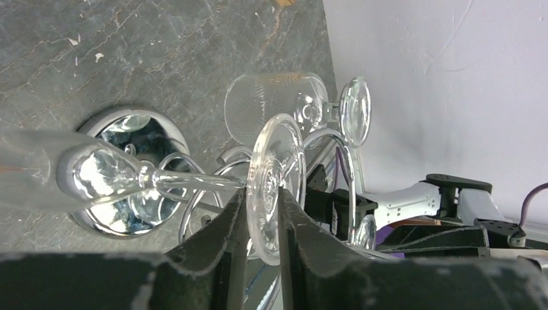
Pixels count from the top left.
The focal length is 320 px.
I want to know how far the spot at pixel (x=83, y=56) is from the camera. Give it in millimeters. 300 mm, roughly.
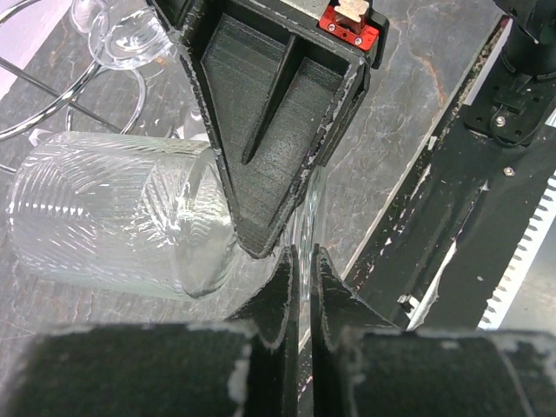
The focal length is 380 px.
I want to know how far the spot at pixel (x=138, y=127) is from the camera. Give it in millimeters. 570 mm, roughly.
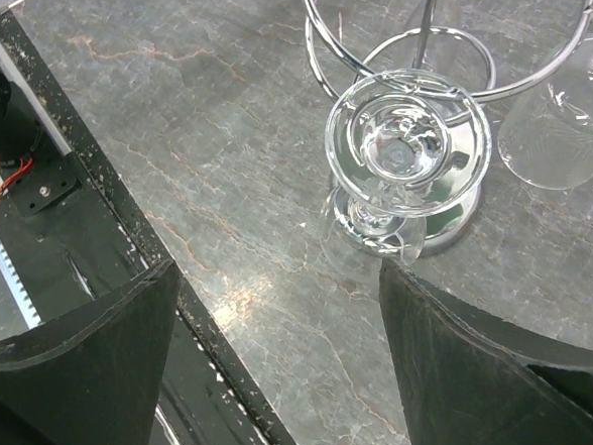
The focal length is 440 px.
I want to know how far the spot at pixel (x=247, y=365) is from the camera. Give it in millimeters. 389 mm, roughly.
